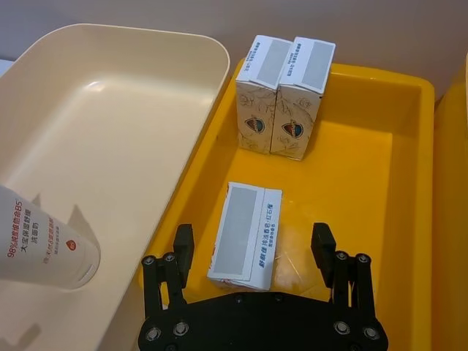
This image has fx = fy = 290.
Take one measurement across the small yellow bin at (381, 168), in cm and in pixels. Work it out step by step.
Real size: about 17.9 cm
Edge pixels: (189, 161), (431, 220)
Size in the image = sqrt((431 - 189)^2 + (220 - 161)^2) = 249 px
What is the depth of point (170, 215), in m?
0.211
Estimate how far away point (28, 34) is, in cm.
40.1
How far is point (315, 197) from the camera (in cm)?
28.4
